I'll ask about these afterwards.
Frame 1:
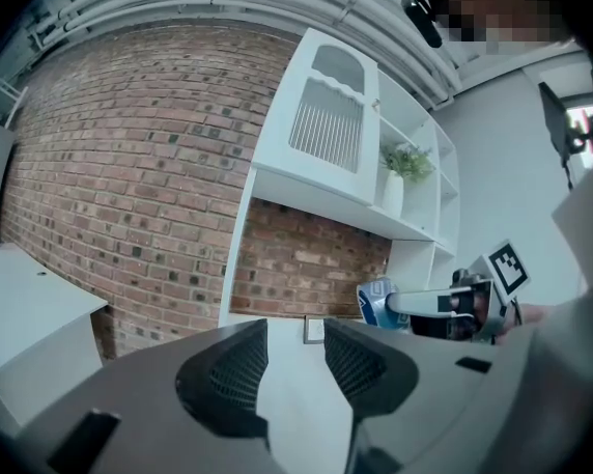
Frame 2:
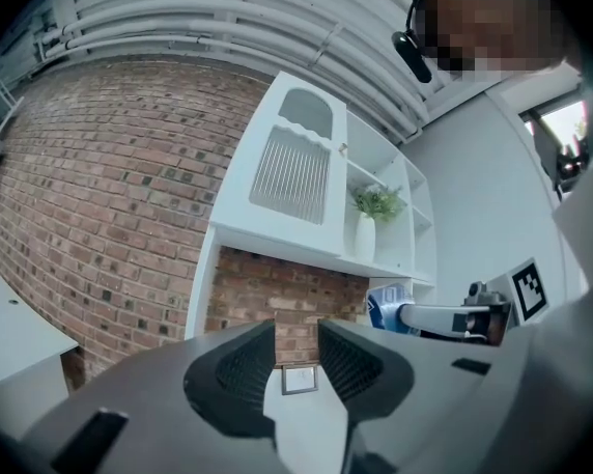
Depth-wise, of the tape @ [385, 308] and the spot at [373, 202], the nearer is the tape @ [385, 308].
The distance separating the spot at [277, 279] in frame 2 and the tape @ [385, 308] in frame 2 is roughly 51 cm.
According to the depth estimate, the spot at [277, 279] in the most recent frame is 63 cm from the camera.
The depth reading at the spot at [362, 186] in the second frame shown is 56 cm.
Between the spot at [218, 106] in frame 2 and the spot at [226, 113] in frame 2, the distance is 8 cm.
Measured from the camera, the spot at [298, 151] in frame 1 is 31 cm away.
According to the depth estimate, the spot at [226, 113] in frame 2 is 68 cm from the camera.
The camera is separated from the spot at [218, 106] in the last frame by 66 cm.
